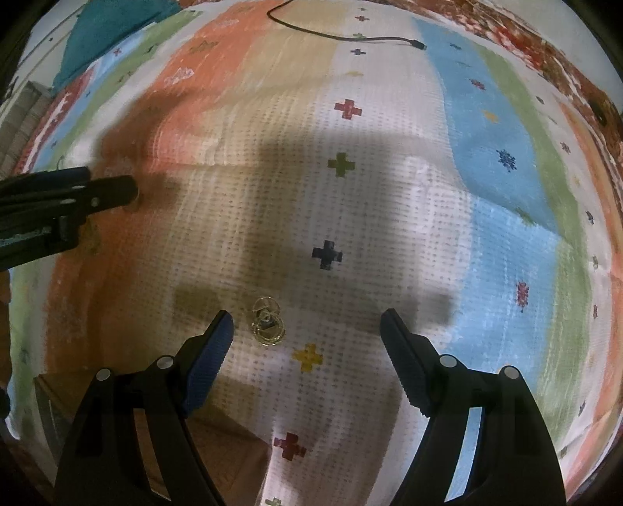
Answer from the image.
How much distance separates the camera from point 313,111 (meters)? Around 0.150m.
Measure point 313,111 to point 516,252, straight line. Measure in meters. That's roughly 0.175m.
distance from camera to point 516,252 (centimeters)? Its depth is about 12.0cm.
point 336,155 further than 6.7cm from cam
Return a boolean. True
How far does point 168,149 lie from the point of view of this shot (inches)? The camera is 5.9in from point 168,149.
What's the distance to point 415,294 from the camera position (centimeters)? The depth is 12.0cm.
